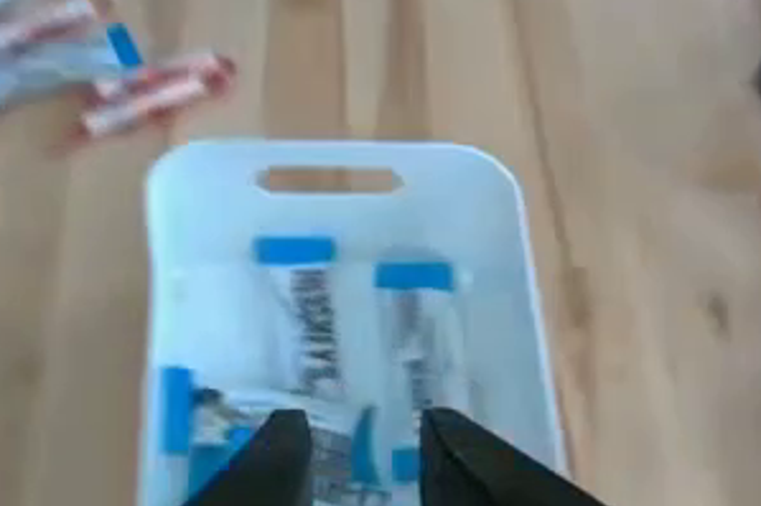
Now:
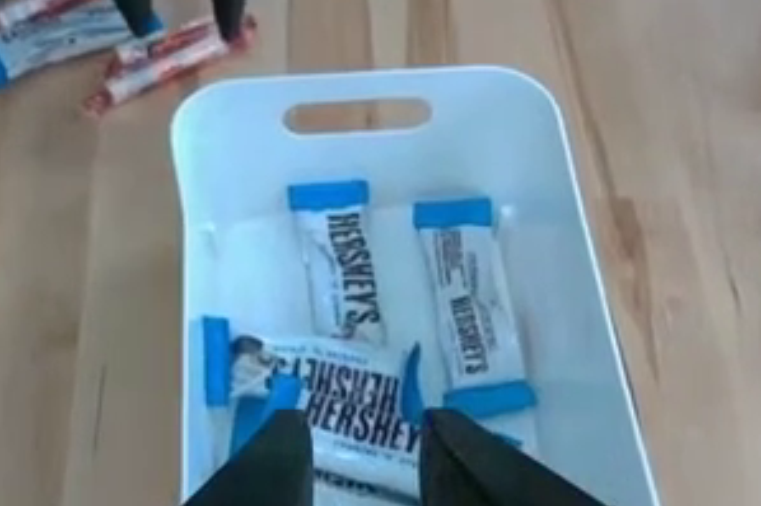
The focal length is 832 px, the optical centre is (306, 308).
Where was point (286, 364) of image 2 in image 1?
[244, 418]
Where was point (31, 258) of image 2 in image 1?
[0, 290]
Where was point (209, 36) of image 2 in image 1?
[188, 76]
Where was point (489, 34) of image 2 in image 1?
[460, 94]
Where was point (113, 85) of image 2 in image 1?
[89, 119]
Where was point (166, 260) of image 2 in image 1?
[133, 301]
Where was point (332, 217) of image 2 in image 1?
[297, 272]
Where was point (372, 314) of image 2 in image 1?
[330, 371]
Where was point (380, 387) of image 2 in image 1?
[334, 445]
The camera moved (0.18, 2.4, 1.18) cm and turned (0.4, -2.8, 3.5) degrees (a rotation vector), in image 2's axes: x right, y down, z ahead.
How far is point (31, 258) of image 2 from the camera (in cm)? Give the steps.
Same point in image 1: (0, 290)
Lens distortion: small
Without the rotation = (0, 290) rotated by (-0.4, 2.8, -3.5) degrees = (45, 313)
Parallax in y = 313 - 258 = 55 px
Pixels from centre = 313 - 308 = 5 px
Depth = (focal length × move down - pixels from centre × move ahead) / parallax = (832 × 2.4 - 5 × 1.18) / 55 = (1996.8 - 5.9) / 55 = 1990.9 / 55 = 36.2 cm
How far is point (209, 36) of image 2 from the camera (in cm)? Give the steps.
Same point in image 1: (188, 76)
Lens distortion: small
Without the rotation = (188, 76) rotated by (-0.4, 2.8, -3.5) degrees = (216, 90)
Parallax in y = 90 - 36 = 54 px
Pixels from centre = 90 - 308 = -218 px
Depth = (focal length × move down - pixels from centre × move ahead) / parallax = (832 × 2.4 - (-218) × 1.18) / 54 = (1996.8 - (-257.24)) / 54 = 2254.04 / 54 = 41.7 cm
